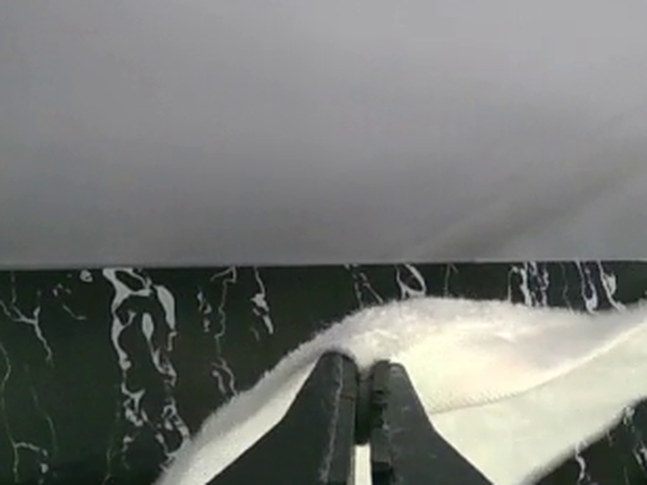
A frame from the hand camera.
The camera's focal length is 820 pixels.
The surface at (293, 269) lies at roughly 53.8 centimeters from the camera.
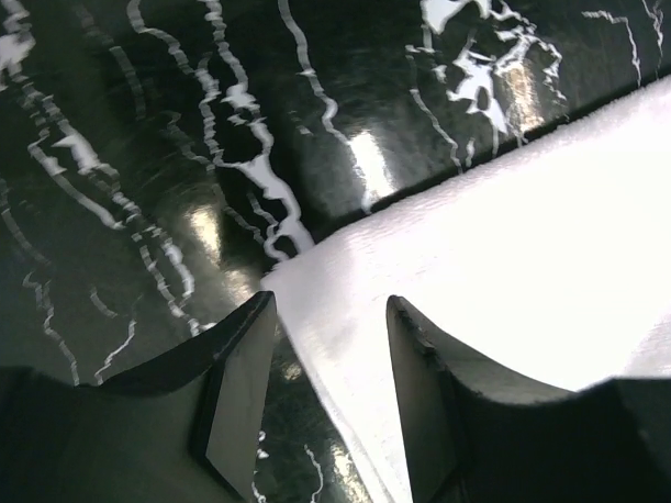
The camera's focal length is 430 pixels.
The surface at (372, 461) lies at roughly 23.7 centimeters from the camera.
